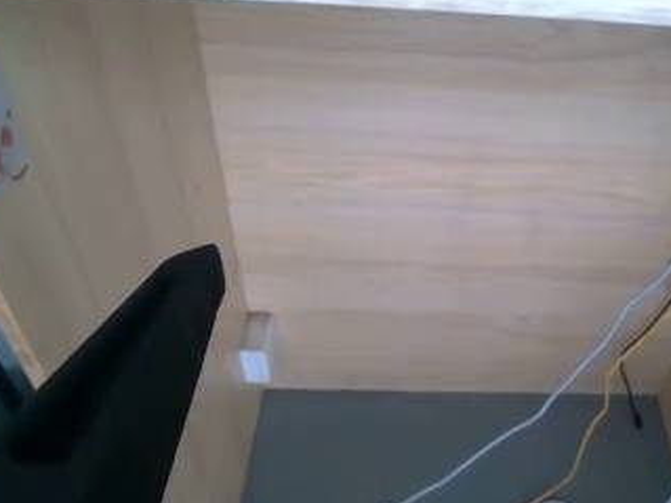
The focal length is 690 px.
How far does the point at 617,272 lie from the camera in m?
1.060

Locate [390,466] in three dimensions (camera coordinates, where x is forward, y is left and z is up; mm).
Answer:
(1187, -96, -371)

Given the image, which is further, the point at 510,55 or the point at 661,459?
the point at 661,459

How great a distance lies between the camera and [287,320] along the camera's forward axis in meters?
1.172

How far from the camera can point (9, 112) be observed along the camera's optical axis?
0.448 meters

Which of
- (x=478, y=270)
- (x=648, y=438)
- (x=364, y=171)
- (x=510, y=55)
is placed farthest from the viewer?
(x=648, y=438)

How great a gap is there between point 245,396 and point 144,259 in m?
0.534

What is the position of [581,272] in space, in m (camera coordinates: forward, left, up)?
(1.064, -0.389, -0.034)

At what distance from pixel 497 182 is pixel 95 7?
561 mm

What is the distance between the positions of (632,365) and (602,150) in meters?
0.469

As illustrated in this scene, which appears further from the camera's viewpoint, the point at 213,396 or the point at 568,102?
the point at 213,396

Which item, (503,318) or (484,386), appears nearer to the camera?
(503,318)

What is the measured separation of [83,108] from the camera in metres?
0.553

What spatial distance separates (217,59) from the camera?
2.859 feet

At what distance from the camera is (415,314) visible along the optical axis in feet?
3.769

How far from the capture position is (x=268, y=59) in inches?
34.09

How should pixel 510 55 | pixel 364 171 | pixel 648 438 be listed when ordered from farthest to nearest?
pixel 648 438 > pixel 364 171 > pixel 510 55

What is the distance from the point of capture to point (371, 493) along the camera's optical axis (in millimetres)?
1158

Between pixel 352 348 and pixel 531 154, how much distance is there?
473 millimetres

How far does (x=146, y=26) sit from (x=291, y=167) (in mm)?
311

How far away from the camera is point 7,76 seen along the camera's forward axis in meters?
0.447

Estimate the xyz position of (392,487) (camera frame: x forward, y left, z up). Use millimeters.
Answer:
(1163, -98, -400)

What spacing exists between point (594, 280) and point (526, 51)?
1.365ft
